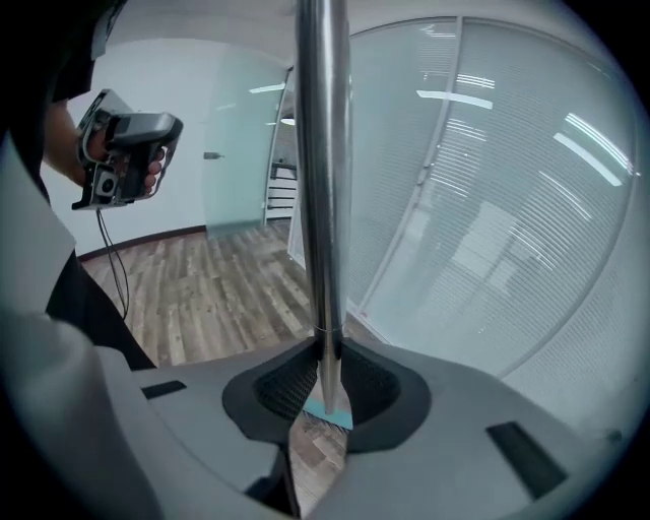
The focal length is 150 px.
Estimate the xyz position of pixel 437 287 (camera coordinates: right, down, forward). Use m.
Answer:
(0.609, 0.135, 0.747)

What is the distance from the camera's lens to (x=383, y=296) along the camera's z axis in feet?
3.340

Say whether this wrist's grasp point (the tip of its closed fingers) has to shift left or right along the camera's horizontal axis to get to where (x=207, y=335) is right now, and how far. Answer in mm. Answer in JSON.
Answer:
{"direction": "left", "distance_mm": 764}

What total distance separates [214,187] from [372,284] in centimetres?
200.9

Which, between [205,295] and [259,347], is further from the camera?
[205,295]

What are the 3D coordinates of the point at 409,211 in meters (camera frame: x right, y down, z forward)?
(0.452, -0.288, 0.767)

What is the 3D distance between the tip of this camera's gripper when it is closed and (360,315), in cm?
117.1

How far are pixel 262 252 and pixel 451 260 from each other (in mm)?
1738

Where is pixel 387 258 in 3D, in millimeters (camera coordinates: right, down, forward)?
(377, -33, 936)

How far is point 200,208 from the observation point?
1.609 m

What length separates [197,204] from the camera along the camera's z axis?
1.555m

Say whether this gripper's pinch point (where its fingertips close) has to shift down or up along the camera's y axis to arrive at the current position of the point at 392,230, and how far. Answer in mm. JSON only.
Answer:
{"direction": "up", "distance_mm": 255}

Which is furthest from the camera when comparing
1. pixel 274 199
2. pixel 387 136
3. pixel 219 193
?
pixel 274 199

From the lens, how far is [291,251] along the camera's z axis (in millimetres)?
1746

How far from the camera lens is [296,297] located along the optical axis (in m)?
1.261

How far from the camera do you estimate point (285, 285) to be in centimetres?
133.9

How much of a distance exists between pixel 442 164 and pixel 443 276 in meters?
0.585

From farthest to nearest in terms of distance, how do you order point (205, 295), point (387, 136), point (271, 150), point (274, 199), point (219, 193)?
point (274, 199) → point (271, 150) → point (219, 193) → point (205, 295) → point (387, 136)

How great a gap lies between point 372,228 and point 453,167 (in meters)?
0.577

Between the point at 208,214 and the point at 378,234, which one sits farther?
the point at 208,214

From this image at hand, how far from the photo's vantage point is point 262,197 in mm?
2056

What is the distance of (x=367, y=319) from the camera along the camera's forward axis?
116.0 cm

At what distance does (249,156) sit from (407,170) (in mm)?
1883

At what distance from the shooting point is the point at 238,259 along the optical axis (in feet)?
4.848

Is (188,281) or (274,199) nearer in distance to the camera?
(188,281)

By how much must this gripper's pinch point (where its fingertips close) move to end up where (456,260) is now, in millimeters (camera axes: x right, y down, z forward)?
(659, -69, 540)

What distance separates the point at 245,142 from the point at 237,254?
137.8cm
